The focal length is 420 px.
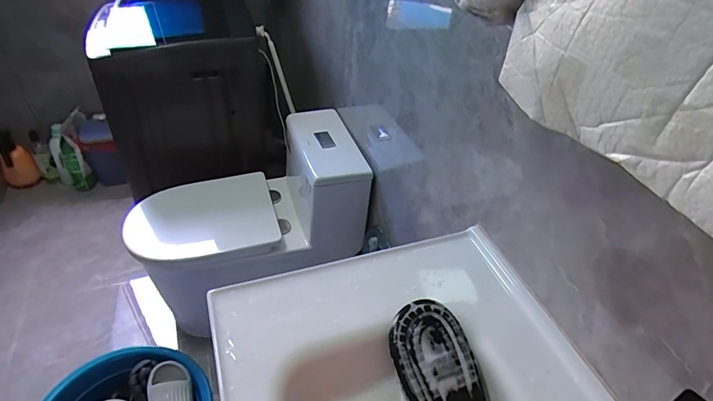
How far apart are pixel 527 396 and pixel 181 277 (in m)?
1.041

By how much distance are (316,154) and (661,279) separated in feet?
3.175

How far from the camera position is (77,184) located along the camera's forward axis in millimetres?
2069

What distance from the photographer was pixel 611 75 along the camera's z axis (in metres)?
0.336

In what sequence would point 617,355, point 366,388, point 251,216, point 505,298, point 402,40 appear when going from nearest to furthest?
point 617,355, point 366,388, point 505,298, point 402,40, point 251,216

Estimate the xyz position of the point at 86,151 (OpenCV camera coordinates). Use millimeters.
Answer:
(-1334, -242, 2059)

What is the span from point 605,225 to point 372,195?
75.9cm

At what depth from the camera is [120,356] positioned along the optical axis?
4.089 feet

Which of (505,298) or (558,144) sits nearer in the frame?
(558,144)

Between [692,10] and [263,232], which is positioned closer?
[692,10]

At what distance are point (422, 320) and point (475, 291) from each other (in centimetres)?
12.5

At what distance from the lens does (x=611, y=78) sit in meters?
0.337

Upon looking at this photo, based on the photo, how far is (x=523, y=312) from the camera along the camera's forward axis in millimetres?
648

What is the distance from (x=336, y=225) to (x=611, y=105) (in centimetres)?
96.3

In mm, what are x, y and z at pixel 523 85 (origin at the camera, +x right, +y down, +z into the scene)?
(174, -120, 435)

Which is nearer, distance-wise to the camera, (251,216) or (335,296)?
(335,296)

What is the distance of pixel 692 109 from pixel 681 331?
0.287 meters

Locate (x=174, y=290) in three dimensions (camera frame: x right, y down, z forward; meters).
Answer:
(-0.572, 0.282, 1.315)

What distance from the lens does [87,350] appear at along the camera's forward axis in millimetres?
1458

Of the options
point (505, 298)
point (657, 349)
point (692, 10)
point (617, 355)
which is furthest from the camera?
point (505, 298)

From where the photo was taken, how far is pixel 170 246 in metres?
1.781

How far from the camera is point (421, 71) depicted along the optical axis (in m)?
0.864

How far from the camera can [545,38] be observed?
39.5 centimetres
